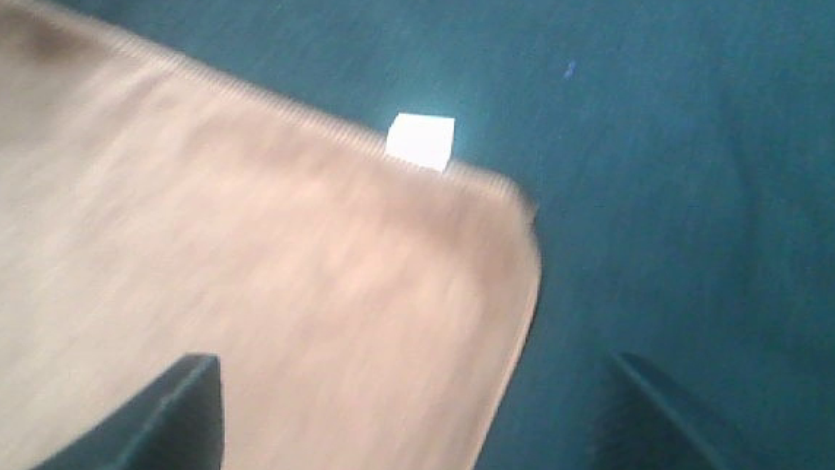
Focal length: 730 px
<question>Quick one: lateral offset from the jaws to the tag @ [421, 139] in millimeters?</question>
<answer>10 right</answer>
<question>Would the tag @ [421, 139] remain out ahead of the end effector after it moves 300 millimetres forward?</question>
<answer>No.</answer>
